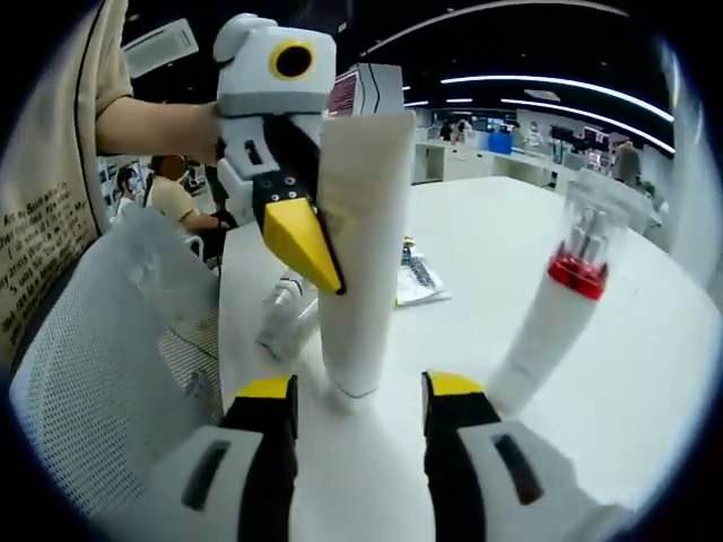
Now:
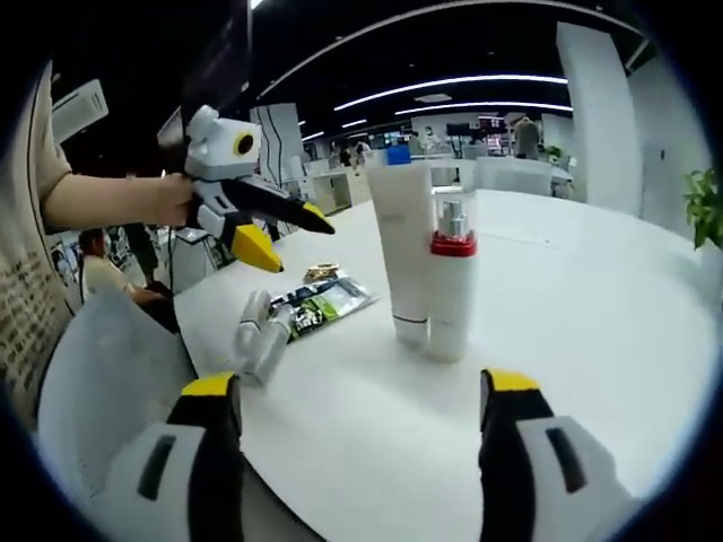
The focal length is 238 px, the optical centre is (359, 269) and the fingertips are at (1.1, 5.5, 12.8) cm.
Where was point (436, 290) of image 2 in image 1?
[537, 326]
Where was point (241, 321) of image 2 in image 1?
[282, 277]
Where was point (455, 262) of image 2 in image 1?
[572, 298]
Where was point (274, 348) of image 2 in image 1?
[304, 323]
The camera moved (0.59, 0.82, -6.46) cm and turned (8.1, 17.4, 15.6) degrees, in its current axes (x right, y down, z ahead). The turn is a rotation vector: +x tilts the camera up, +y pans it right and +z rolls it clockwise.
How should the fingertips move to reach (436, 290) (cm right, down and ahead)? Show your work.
In image 1: (537, 326)
Lens distortion: large, but it mostly cancels out here
Without the rotation = (537, 326) rotated by (-8.1, -17.4, -15.6) degrees = (458, 315)
Shift in y = 315 - 290 = 25 px
Pixels from centre = 315 - 269 = 46 px
Depth = (focal length * move down - pixels from centre * move ahead) / shift = (238 * 0.82 - 46 * (-6.46)) / 25 = (195.16 - (-297.16)) / 25 = 492.32 / 25 = 19.7 cm
Right of the camera: about 6.6 cm
Down from the camera: about 1.8 cm
From the fingertips = (right, down, depth) - fingertips = (6.6, 1.8, 19.7) - (1.1, 5.5, 12.8) = (5.5, -3.7, 6.9) cm
Would the fingertips close on that exact spot? no
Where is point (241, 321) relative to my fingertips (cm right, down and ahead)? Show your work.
In image 1: (282, 277)
Lens distortion: too large to triangulate
Depth: about 29.4 cm
Right of the camera: about -16.4 cm
Down from the camera: about 7.1 cm
From the fingertips = (right, down, depth) - fingertips = (-16.4, 7.1, 29.4) - (1.1, 5.5, 12.8) = (-17.5, 1.6, 16.6) cm
Would the fingertips close on that exact spot? no
